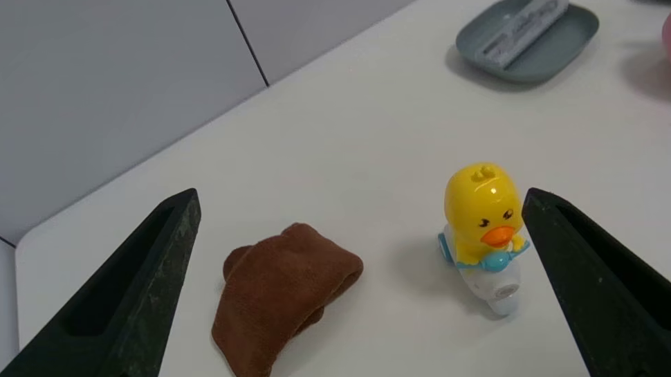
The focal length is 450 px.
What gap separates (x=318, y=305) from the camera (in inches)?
13.83

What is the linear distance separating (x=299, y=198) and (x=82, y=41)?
290mm

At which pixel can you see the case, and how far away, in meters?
(524, 21), 0.516 meters

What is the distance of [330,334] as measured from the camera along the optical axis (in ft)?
1.237

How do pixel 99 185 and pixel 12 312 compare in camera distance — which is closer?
pixel 12 312

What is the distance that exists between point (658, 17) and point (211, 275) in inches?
21.94

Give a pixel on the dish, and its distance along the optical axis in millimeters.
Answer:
(557, 50), 510 millimeters

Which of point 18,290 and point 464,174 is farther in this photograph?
point 18,290

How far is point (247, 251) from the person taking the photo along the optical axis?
37.6 centimetres

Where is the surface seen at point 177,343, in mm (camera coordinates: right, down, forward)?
(-150, 147, 411)

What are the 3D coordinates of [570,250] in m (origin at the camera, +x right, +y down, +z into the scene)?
(0.053, 0.014, 0.101)

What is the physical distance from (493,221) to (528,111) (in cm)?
23.0

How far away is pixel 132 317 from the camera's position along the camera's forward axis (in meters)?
0.077

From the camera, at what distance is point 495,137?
0.463 meters

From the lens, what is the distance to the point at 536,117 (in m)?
0.465

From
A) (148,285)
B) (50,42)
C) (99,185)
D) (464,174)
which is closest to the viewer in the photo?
(148,285)

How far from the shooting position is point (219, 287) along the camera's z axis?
43.7 cm

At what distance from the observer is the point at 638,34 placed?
19.54 inches

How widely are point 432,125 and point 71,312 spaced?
0.455 m
